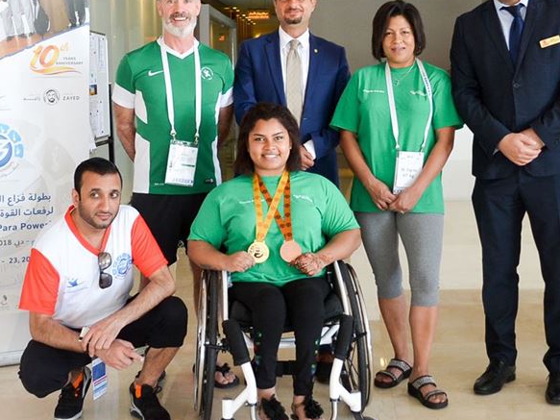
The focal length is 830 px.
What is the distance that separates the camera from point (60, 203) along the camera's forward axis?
3.78 metres

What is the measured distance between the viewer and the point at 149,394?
3.11m

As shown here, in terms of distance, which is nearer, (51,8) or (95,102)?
(51,8)

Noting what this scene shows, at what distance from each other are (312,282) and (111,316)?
28.6 inches

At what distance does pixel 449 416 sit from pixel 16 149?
2.14 m

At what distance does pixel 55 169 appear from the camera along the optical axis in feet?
12.3

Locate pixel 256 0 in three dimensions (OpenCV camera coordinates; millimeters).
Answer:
(-538, -4872, 18887)

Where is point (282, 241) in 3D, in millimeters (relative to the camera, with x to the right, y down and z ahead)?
(10, 107, 2888)

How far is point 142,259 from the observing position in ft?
10.0

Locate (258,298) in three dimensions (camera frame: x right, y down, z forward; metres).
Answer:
(-0.07, 0.29, 2.77)

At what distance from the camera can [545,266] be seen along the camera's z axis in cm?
325

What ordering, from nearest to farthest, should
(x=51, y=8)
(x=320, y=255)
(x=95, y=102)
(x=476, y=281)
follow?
(x=320, y=255)
(x=51, y=8)
(x=476, y=281)
(x=95, y=102)

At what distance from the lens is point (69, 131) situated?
3.76m

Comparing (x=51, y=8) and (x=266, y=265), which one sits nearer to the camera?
(x=266, y=265)

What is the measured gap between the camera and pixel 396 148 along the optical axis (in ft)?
10.4

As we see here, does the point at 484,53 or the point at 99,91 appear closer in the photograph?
the point at 484,53

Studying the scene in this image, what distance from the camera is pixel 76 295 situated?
9.92 ft

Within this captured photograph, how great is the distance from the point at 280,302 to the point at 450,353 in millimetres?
1431

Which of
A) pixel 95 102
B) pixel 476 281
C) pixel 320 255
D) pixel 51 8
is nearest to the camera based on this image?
pixel 320 255

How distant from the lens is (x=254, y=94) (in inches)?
131

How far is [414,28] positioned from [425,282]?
0.99 meters

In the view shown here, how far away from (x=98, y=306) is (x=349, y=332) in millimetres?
957

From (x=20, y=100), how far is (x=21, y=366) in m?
1.24
